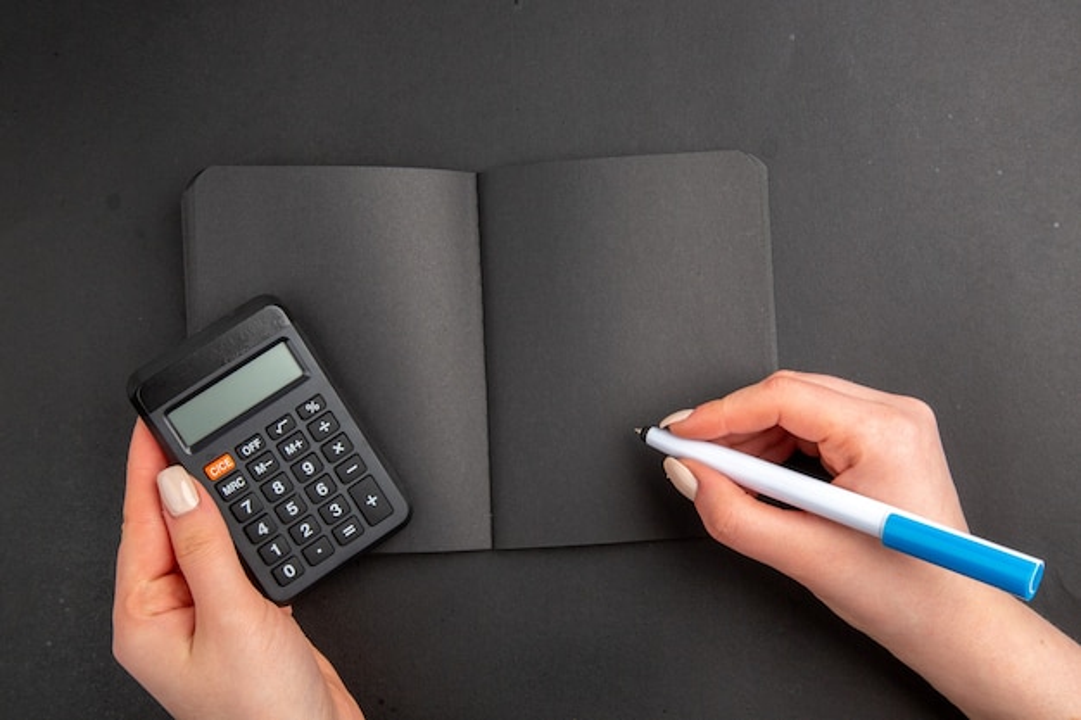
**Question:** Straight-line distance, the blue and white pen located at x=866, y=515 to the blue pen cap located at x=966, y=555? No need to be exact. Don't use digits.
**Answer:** thirty-five millimetres

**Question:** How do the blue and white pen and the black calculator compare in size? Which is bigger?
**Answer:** the blue and white pen

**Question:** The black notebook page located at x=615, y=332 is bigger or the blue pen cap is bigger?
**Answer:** the black notebook page

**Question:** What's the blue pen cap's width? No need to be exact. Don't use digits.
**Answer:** twelve millimetres

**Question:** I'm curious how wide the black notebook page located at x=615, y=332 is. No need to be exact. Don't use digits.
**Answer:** one hundred ten millimetres

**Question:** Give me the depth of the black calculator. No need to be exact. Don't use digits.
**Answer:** five hundred thirty-seven millimetres

